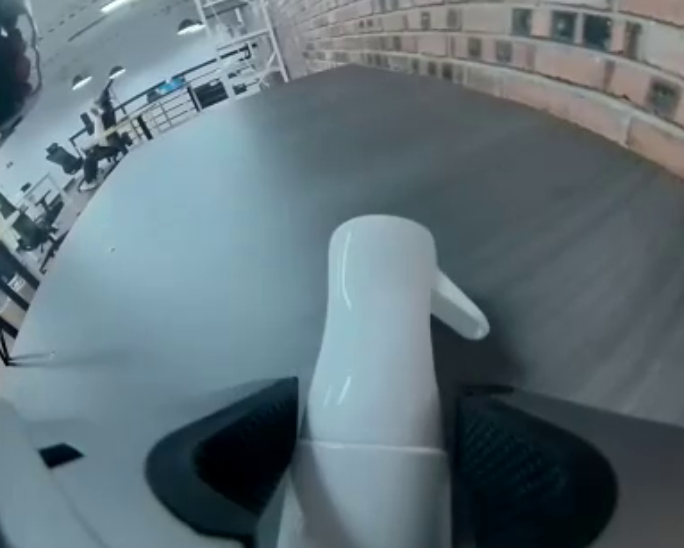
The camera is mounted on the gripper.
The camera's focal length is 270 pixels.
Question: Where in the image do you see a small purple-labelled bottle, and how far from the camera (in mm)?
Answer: Not found

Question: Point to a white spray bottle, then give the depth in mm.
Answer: (377, 338), 90 mm

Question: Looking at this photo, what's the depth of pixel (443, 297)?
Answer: 100 mm

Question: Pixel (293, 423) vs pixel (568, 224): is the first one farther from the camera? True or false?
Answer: False

